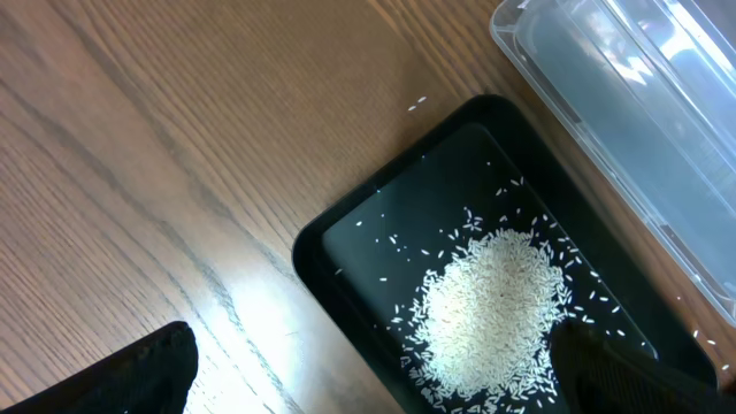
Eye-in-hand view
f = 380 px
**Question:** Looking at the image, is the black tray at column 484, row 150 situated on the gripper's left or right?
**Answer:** right

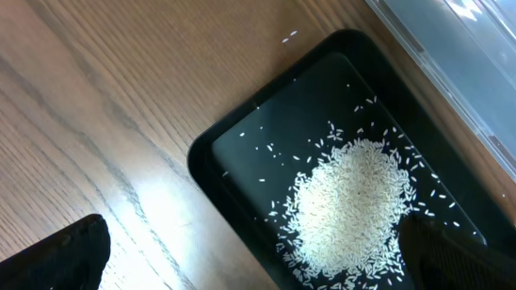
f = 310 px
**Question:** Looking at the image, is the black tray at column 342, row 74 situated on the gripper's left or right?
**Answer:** right

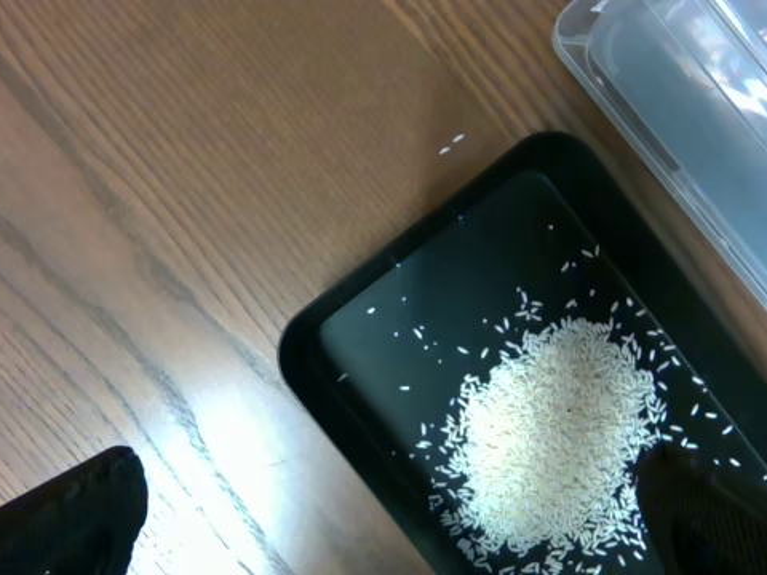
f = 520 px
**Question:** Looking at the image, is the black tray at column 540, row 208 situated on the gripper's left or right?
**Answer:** right

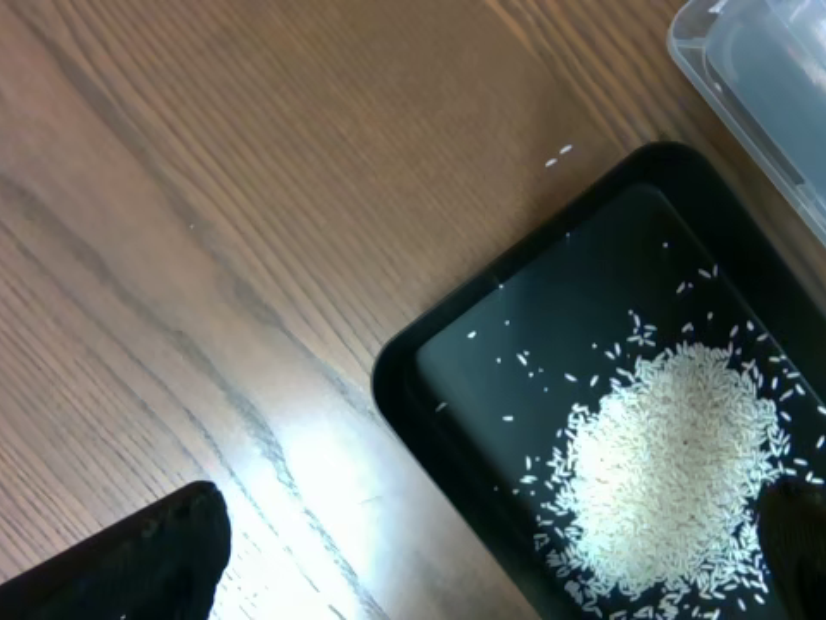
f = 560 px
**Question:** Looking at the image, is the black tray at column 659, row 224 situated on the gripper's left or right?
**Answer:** right

